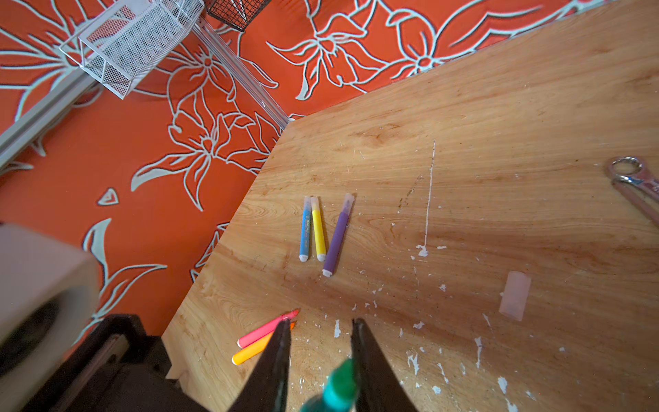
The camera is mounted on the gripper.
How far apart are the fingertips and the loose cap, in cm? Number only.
19.8
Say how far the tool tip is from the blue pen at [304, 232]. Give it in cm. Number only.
32.4
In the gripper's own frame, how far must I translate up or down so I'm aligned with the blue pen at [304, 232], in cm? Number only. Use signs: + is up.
-15.0
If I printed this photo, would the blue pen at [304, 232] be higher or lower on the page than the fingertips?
higher
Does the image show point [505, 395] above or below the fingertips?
below
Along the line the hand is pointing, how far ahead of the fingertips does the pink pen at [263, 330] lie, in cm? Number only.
17.1
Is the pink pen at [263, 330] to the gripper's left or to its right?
left
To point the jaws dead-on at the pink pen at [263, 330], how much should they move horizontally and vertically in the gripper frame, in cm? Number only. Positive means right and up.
(-8.7, -23.9)
